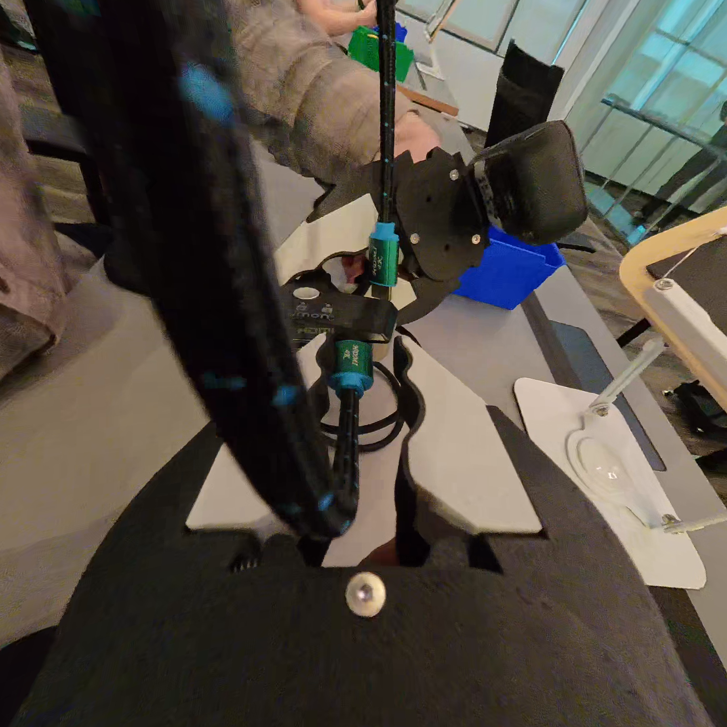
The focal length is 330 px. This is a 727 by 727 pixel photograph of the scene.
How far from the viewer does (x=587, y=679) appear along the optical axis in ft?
0.134

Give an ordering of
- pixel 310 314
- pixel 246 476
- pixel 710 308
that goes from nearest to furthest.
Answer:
1. pixel 246 476
2. pixel 310 314
3. pixel 710 308

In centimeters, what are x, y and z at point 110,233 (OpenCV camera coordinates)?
(-33.4, -17.2, 43.6)

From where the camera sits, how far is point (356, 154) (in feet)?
0.868

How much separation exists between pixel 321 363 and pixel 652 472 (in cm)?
46.5

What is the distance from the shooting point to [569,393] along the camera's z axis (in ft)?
1.422

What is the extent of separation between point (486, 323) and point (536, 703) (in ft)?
1.600

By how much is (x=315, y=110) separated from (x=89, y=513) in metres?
0.335

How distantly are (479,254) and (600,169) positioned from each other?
5.740 m

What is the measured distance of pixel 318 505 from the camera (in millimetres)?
60

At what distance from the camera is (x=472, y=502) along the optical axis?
67 millimetres

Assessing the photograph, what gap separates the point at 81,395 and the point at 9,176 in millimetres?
159

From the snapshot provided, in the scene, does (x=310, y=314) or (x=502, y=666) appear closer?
(x=502, y=666)

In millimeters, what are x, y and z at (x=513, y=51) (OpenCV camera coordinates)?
(507, -1055, 1124)

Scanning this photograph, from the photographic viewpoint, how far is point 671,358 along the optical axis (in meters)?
2.135

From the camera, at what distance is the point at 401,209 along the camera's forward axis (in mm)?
194

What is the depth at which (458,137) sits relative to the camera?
136.6 cm

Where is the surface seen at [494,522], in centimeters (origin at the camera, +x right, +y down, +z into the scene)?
(2.6, 3.1, 6.3)

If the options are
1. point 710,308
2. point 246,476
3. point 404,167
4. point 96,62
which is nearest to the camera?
point 96,62

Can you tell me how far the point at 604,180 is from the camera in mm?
4484

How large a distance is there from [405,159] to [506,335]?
357 millimetres

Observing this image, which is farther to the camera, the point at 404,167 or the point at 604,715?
the point at 404,167

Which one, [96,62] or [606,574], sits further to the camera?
[606,574]
